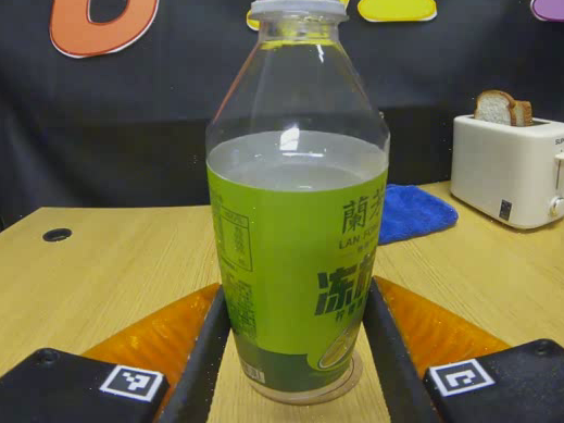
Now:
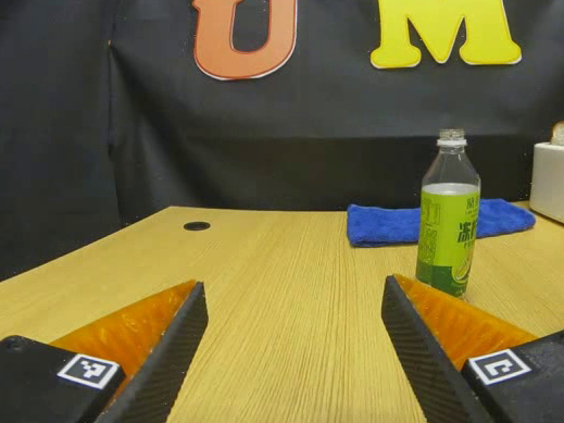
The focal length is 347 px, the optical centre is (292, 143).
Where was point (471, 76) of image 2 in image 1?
[372, 36]
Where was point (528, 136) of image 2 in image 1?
[446, 107]
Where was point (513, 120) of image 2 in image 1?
[426, 87]
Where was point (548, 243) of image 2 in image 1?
[473, 246]
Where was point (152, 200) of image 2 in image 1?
[27, 199]
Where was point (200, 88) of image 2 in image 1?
[55, 70]
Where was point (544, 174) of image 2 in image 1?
[469, 156]
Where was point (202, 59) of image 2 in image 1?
[57, 35]
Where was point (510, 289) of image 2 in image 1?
hidden
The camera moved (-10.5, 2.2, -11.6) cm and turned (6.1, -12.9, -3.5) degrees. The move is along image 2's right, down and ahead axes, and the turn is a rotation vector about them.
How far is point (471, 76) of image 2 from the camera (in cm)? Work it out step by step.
Match in image 1: (372, 36)
Lens distortion: too large to triangulate
Estimated depth: about 64.7 cm
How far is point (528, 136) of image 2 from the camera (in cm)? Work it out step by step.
Match in image 1: (446, 107)
Lens distortion: too large to triangulate
Estimated depth: about 62.1 cm
